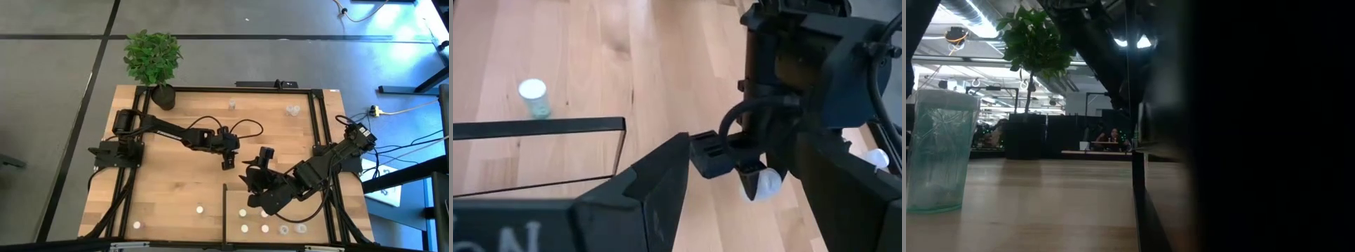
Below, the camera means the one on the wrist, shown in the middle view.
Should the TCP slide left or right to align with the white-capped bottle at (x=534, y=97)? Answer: Left
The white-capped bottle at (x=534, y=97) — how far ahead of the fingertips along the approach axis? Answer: About 7.3 inches
